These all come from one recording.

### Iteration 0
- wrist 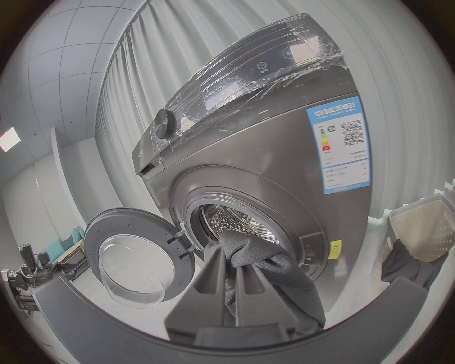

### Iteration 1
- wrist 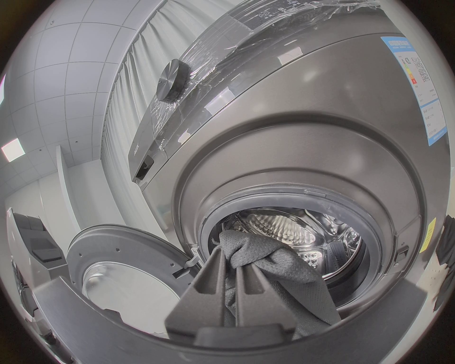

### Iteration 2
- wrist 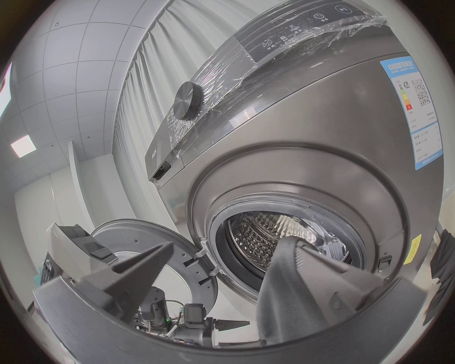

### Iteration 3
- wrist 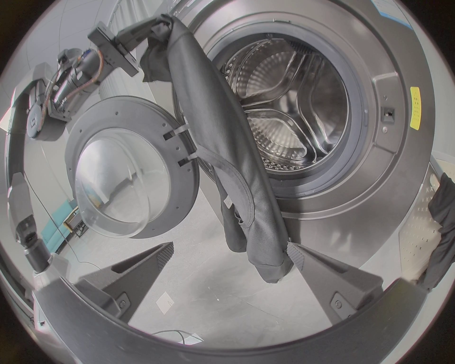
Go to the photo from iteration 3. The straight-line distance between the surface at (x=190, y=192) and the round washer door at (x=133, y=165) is 18 cm.
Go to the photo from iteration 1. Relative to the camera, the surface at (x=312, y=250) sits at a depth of 41 cm.
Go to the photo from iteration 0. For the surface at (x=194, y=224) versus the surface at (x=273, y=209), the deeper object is the surface at (x=194, y=224).
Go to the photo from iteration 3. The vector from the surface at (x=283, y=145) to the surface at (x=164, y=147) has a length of 45 cm.
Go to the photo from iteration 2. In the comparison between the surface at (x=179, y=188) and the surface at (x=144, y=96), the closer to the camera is the surface at (x=179, y=188).
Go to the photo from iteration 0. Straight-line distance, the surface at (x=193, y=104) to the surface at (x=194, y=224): 35 cm.
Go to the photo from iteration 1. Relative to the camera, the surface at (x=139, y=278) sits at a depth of 20 cm.
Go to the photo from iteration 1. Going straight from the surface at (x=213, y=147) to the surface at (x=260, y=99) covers 8 cm.
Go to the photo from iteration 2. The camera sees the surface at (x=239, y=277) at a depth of 30 cm.
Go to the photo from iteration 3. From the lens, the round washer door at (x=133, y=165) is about 28 cm away.
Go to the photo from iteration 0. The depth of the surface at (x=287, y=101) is 12 cm.
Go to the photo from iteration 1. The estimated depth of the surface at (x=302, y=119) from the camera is 9 cm.
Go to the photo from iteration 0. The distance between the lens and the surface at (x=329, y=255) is 17 cm.
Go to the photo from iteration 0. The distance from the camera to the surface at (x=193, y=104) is 18 cm.
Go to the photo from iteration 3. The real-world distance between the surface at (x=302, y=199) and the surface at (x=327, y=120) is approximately 34 cm.
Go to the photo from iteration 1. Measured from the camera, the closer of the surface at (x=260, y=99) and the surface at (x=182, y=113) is the surface at (x=260, y=99).
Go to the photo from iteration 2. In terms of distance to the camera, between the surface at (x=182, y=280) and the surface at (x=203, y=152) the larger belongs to the surface at (x=182, y=280).
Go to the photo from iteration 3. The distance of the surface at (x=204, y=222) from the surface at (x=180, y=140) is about 56 cm.
